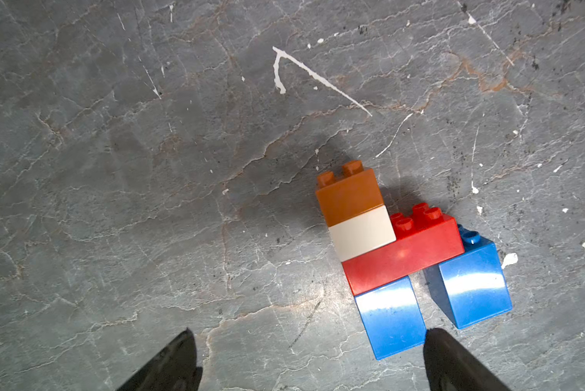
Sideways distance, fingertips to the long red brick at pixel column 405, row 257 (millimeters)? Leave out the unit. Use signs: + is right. 48
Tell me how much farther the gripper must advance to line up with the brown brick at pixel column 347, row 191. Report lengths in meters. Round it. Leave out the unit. 0.06
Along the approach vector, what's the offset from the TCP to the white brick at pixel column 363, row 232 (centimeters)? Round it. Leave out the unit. 5
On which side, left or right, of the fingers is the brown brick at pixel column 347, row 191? right
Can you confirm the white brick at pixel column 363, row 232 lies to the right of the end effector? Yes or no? yes
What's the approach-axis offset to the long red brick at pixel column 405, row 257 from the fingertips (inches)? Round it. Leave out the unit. 2
